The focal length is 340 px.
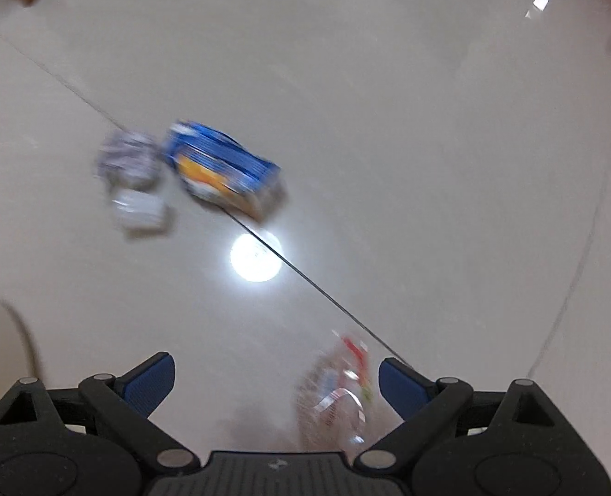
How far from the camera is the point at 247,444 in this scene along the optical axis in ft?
0.84

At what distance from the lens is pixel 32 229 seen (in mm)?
310

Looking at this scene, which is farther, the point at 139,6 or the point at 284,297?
the point at 139,6

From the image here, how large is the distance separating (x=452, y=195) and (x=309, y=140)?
15.9 centimetres

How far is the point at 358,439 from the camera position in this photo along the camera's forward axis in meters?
0.26

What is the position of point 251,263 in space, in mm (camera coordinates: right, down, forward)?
(-49, 14, 301)

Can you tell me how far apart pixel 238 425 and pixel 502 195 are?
0.36 meters

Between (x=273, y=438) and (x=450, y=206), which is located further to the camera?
(x=450, y=206)

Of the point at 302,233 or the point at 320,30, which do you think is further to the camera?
the point at 320,30

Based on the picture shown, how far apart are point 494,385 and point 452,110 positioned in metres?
0.31

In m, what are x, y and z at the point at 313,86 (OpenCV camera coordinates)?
(0.011, -0.188, 0.361)

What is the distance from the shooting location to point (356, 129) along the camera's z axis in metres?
0.34

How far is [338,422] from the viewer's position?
26.1 cm

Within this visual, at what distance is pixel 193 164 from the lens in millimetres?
276

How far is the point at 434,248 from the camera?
0.31 meters

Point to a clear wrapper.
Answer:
(340, 401)

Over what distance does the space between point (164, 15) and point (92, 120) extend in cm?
22.3

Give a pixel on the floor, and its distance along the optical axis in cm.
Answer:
[428, 171], 33.2 cm

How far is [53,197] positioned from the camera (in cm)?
32.2
